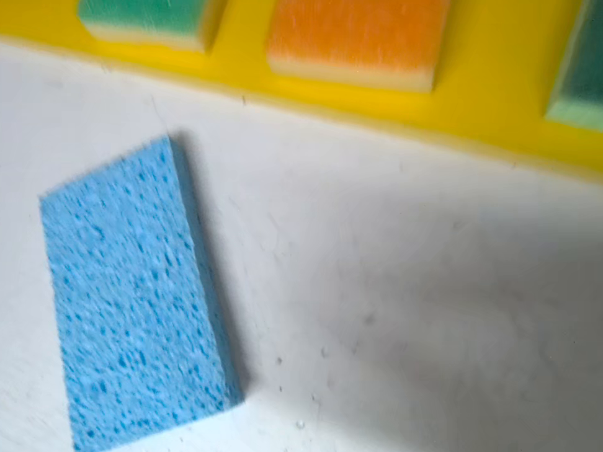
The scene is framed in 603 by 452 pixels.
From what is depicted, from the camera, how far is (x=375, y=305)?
0.175 m

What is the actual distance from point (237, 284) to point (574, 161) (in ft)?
0.463

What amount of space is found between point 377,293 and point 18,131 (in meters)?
0.225

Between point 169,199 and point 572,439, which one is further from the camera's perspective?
point 169,199

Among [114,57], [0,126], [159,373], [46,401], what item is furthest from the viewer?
[0,126]

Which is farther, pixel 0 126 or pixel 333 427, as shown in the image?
pixel 0 126

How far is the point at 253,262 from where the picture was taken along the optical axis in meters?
0.191

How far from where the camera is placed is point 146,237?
18.9 cm

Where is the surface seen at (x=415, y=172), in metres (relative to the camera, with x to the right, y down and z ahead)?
(0.048, -0.021, 0.184)

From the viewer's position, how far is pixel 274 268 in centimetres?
18.8

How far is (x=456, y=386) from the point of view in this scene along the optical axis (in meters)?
0.161

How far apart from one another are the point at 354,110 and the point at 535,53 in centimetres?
7.1

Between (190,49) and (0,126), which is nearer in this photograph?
(190,49)

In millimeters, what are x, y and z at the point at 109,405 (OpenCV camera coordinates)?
(-83, 73, 173)

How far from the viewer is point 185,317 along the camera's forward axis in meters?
0.174

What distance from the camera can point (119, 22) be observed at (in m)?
0.202

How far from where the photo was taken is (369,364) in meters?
0.170

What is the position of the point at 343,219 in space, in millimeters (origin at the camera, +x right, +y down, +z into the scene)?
(18, -2, 186)

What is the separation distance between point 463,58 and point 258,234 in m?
0.110

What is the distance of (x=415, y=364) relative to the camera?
166 millimetres

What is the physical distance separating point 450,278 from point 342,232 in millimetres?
48

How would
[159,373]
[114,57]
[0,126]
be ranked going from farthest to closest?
1. [0,126]
2. [114,57]
3. [159,373]

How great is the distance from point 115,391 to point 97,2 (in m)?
0.175
